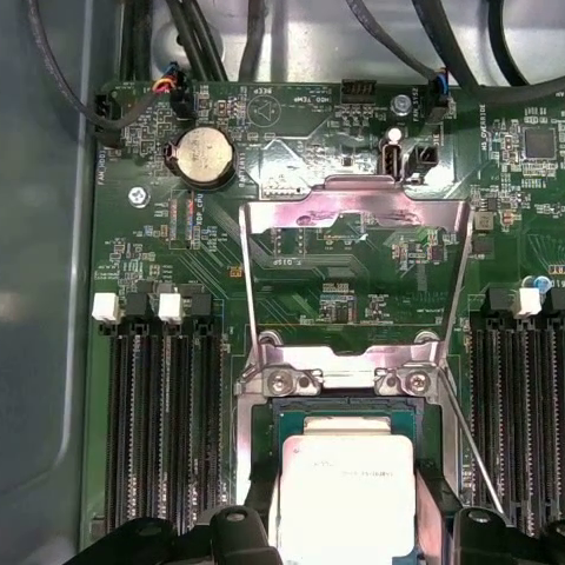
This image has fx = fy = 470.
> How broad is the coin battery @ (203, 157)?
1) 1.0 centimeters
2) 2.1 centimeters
2
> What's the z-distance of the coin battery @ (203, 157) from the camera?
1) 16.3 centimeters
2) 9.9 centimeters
1
